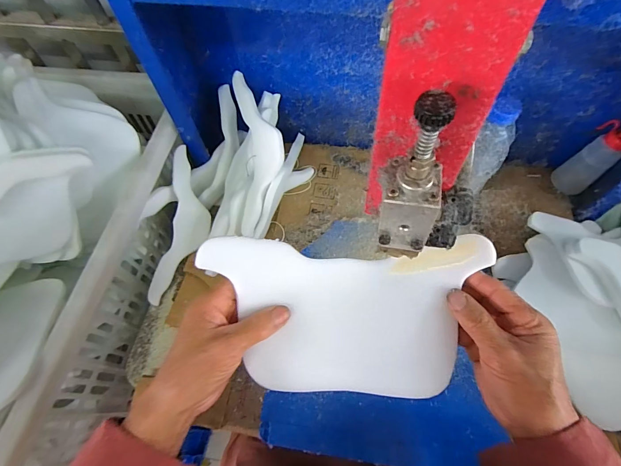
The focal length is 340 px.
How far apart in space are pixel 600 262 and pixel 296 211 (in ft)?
1.417

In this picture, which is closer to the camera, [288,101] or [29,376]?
[29,376]

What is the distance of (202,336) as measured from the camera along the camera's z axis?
27.5 cm

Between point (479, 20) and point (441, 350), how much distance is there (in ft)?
0.832

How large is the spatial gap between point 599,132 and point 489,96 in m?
0.484

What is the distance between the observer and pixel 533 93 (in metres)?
0.483

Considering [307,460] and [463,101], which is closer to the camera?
[463,101]

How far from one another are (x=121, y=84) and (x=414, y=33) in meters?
0.617

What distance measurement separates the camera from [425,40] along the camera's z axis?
15.3 cm

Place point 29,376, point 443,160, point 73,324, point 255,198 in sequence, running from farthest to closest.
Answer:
point 255,198, point 73,324, point 29,376, point 443,160

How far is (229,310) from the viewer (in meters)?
0.298

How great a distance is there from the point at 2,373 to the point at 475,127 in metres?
0.516

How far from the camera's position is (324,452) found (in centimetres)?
41.3

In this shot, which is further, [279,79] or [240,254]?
[279,79]

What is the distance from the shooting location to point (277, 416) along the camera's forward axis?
1.413 feet

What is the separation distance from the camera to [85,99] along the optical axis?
48.5 centimetres

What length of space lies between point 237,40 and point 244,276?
38.9 centimetres

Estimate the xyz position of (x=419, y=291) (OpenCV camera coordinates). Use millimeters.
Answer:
(100, 53, 309)

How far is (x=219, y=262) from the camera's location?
286 millimetres

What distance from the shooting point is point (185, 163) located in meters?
0.553

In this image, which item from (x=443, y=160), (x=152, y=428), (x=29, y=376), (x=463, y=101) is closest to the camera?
(x=463, y=101)

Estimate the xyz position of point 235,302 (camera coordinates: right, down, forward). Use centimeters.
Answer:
(-6.7, 6.3, 30.2)

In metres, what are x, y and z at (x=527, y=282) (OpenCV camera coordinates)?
(0.298, 0.068, 0.461)
